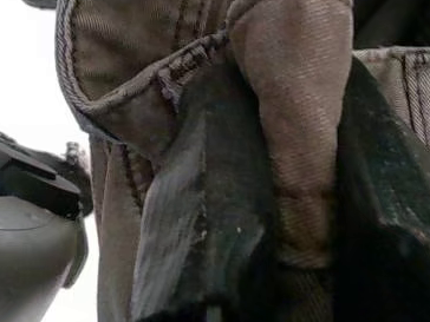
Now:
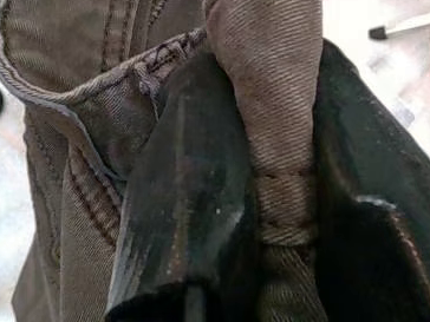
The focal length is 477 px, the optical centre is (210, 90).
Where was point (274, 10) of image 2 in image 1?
moved
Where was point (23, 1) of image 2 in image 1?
moved
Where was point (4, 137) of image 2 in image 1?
hidden
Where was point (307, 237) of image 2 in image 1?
on the gripper
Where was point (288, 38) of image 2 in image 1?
moved
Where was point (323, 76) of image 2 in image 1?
on the gripper
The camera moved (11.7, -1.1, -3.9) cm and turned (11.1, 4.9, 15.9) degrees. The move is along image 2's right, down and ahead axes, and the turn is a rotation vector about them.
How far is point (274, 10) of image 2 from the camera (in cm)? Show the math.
In image 1: it moved, so can't triangulate
Estimated depth: about 6.3 cm
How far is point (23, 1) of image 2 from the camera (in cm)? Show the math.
In image 1: it moved, so can't triangulate
Estimated depth: about 10.3 cm
